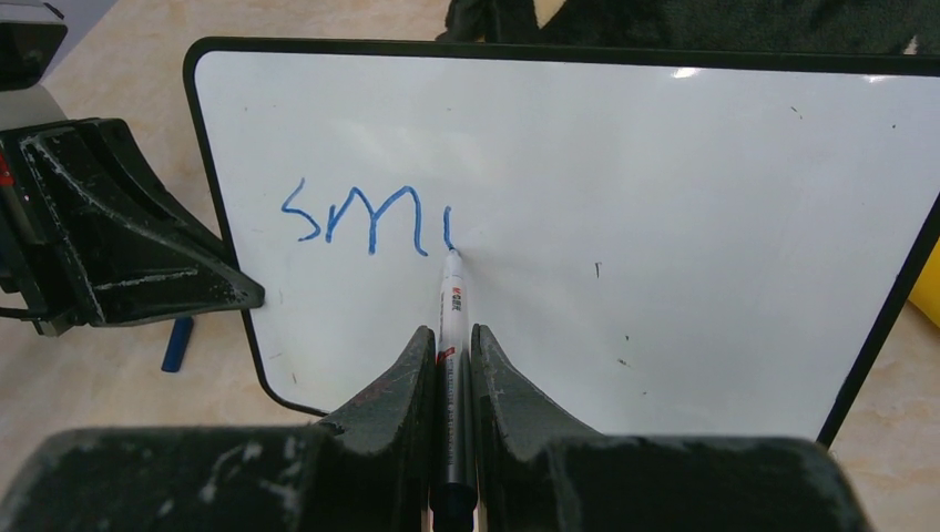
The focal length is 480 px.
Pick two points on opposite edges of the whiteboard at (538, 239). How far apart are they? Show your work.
Physical size ≈ 29.3 cm
Endpoints: (221, 225), (907, 256)
Size in the image = √((907 - 221)² + (256 - 225)²) = 687 px
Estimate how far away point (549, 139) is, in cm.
18.0
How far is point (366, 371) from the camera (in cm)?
26.4
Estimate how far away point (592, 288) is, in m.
0.20
